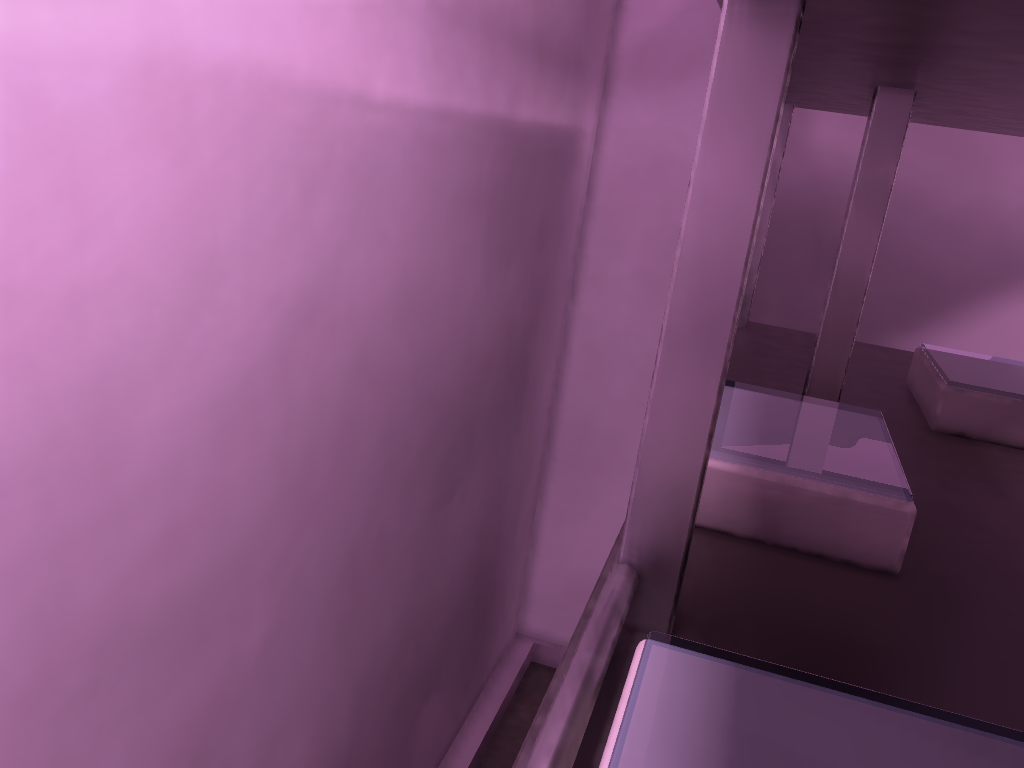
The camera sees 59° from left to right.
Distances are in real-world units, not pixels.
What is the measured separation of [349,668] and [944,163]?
1.94 metres

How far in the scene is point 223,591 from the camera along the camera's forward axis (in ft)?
3.61

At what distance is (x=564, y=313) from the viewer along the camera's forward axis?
271.9 cm

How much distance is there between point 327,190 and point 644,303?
1663mm

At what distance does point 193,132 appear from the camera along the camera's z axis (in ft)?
2.83

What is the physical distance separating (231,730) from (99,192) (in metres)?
0.75

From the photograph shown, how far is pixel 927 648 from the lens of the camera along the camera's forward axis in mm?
819

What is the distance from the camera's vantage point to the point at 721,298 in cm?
69.5

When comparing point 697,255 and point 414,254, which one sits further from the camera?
point 414,254

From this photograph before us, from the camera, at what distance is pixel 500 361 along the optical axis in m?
2.12

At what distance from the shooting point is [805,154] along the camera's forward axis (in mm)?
2468

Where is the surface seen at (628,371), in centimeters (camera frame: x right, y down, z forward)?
(35.0, -3.8, 274.5)

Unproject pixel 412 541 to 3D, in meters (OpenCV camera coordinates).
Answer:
(-0.193, 0.305, 1.769)

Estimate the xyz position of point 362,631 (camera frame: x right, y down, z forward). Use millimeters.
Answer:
(-263, 435, 1603)

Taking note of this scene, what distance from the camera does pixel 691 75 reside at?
8.216 ft

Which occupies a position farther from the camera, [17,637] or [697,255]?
[17,637]

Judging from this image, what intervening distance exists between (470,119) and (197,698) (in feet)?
3.34

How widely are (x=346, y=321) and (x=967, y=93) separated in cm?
92.4

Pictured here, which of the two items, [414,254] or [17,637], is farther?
[414,254]

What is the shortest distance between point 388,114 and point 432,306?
0.41 metres

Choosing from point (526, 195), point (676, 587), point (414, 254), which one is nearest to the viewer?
point (676, 587)

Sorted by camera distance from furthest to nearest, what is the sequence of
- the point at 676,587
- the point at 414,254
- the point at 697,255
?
the point at 414,254 > the point at 676,587 > the point at 697,255

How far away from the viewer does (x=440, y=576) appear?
201.4cm
